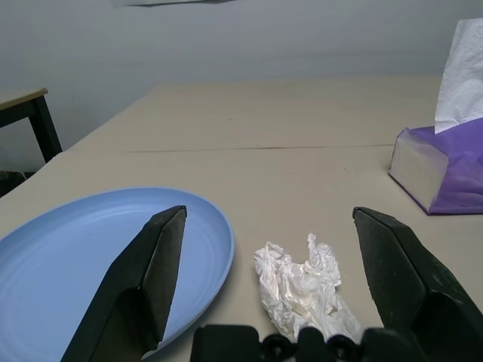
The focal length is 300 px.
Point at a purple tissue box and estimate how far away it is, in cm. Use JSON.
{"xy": [438, 167], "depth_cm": 26.8}
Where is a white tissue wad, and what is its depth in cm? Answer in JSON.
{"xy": [300, 298], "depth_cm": 17.1}
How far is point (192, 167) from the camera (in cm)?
40.3
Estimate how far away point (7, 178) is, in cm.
162.6
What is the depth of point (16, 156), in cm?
164.1
